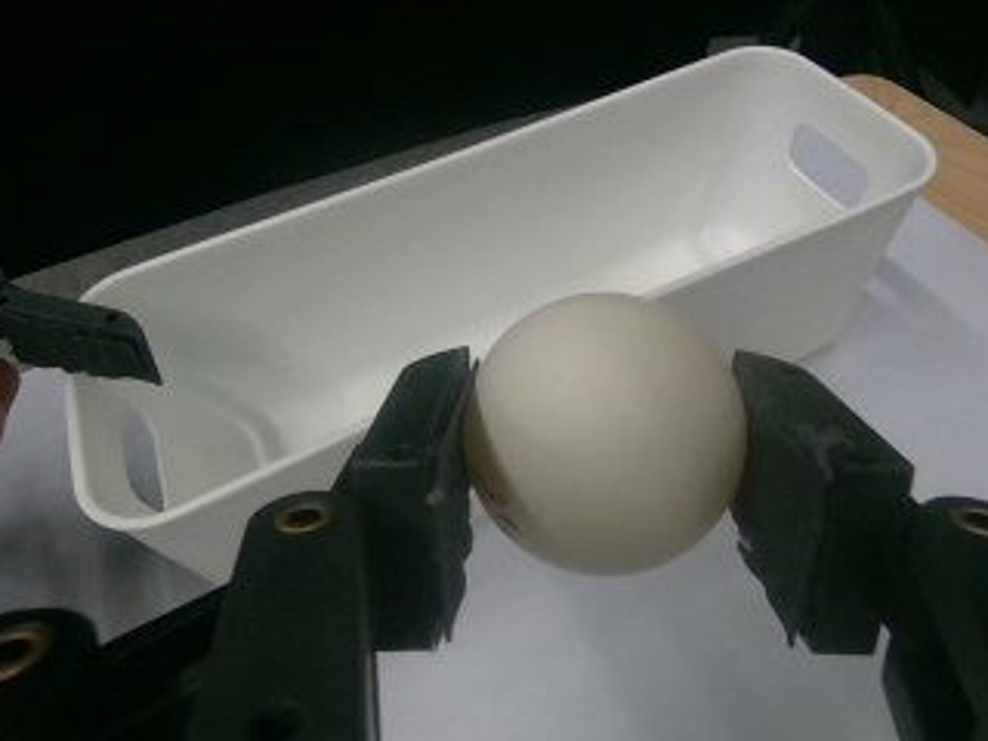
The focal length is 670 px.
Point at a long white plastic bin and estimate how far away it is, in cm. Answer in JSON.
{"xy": [708, 192], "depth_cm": 31.7}
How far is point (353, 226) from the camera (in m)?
0.242
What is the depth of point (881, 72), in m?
1.241
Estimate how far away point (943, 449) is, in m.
0.262
